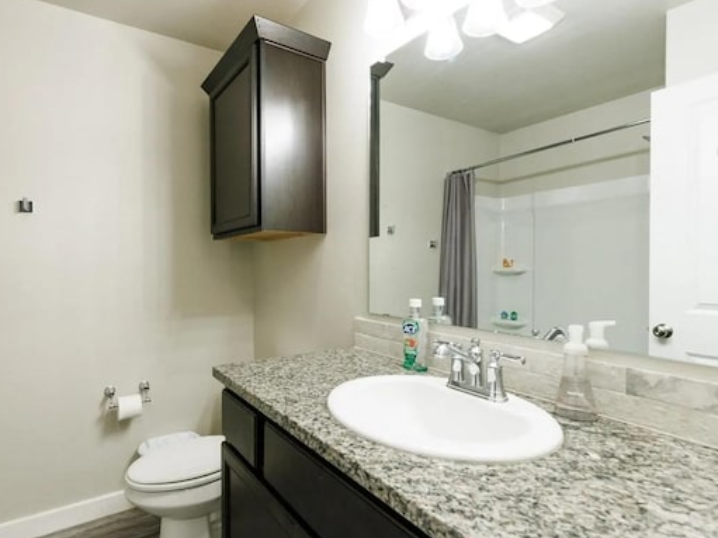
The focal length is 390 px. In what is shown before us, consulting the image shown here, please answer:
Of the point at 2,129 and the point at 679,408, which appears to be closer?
the point at 679,408

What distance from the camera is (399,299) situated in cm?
138

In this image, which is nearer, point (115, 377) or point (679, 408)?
point (679, 408)

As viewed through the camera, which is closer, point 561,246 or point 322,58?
point 561,246

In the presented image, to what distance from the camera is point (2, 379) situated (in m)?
1.54

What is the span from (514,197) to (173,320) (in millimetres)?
1746

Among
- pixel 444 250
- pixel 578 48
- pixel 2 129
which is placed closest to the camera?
pixel 578 48

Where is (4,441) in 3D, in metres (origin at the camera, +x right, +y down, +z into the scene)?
(-1.55, 0.76, 1.54)

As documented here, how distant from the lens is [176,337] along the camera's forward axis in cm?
200

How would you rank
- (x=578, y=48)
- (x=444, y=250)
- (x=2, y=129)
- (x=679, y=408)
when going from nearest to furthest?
1. (x=679, y=408)
2. (x=578, y=48)
3. (x=444, y=250)
4. (x=2, y=129)

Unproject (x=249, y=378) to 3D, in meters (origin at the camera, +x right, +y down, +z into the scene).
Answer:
(-0.32, 0.31, 1.08)

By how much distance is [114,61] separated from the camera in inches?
71.3

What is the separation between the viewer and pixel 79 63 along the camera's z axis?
1.72 m

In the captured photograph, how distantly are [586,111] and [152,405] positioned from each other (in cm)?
217

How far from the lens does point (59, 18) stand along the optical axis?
167cm

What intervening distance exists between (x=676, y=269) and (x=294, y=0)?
183cm

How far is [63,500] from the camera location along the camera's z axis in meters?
1.67

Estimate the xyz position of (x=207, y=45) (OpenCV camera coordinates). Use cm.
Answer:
(-85, -124, 209)

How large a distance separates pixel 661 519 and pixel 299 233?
1.42 meters

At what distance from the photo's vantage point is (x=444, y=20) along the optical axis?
1236 millimetres

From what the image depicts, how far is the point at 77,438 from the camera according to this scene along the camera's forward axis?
5.62 ft

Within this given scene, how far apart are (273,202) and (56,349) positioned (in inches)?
48.8

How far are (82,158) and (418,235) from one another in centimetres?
161
